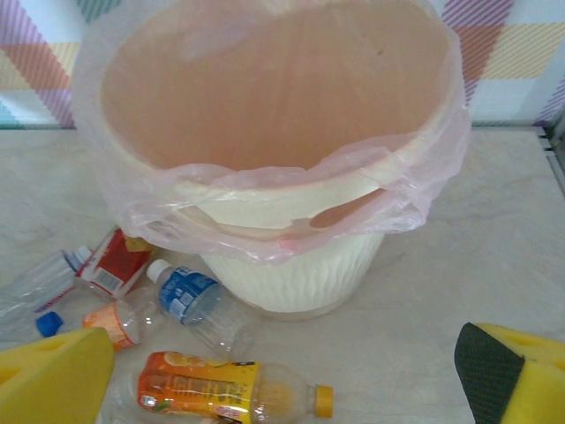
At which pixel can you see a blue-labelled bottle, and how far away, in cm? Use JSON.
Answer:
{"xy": [190, 296], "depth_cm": 41.1}

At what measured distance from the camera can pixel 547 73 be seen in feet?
1.766

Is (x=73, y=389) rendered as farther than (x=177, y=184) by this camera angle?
No

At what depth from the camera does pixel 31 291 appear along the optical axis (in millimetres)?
450

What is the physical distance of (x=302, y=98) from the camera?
1.406ft

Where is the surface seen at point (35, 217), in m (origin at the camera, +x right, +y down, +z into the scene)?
(-0.405, 0.008, 0.573)

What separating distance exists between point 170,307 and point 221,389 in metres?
0.114

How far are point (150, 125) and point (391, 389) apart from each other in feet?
1.260

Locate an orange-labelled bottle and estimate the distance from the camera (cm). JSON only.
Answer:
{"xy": [199, 384], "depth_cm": 35.6}

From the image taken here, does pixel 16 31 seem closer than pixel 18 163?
Yes

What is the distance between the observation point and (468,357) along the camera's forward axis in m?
0.088

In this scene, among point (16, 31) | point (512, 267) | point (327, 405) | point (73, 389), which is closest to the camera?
point (73, 389)

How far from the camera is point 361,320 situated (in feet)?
1.435

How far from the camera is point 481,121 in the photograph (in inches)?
24.53

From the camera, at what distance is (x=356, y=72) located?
1.198ft

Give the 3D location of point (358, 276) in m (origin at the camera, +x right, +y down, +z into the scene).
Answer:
(0.088, 0.069, 0.378)

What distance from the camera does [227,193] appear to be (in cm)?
18.7

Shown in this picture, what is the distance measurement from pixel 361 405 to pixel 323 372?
0.175ft

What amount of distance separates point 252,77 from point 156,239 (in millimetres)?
265
